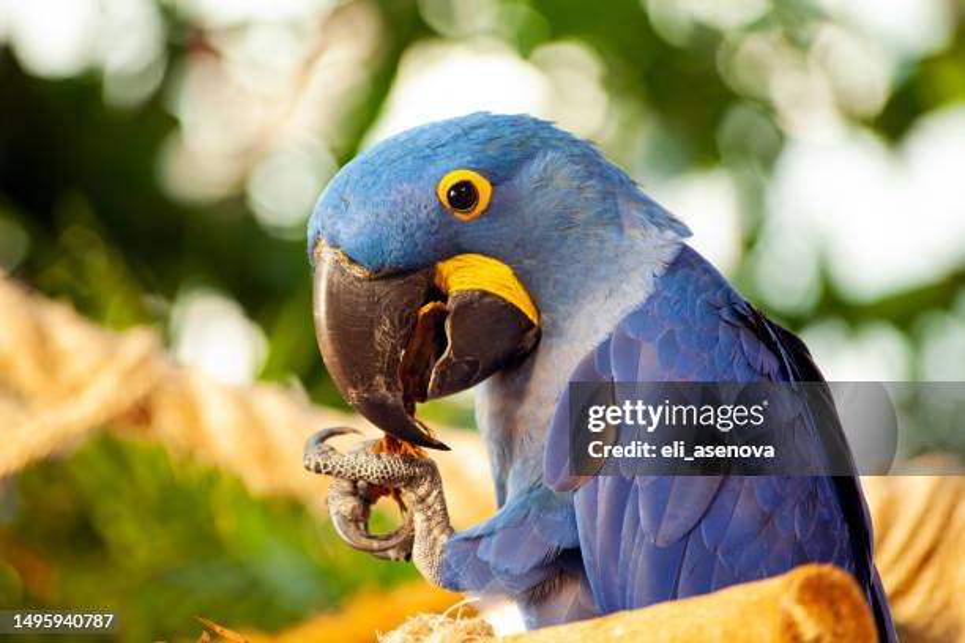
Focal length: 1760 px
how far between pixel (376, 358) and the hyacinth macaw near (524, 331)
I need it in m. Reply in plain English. Roughly 0.064 metres.
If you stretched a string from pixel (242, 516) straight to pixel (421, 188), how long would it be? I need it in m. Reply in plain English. approx 0.304 metres
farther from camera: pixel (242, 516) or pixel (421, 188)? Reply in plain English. The farther one is pixel (242, 516).
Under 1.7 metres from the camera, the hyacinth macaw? Yes
